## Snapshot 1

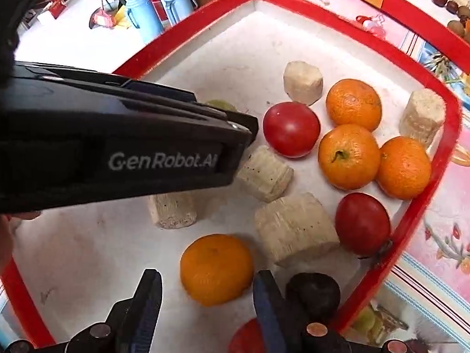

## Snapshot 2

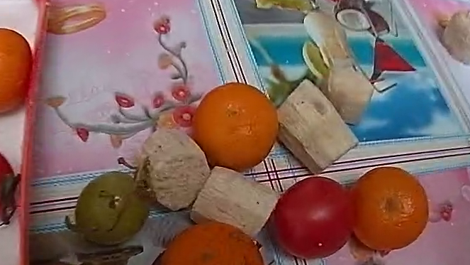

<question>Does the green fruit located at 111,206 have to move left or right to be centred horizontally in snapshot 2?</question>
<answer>right</answer>
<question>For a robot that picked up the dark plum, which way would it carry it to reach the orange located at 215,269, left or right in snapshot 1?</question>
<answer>left</answer>
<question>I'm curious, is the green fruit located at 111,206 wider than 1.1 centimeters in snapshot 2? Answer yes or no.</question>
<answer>yes</answer>
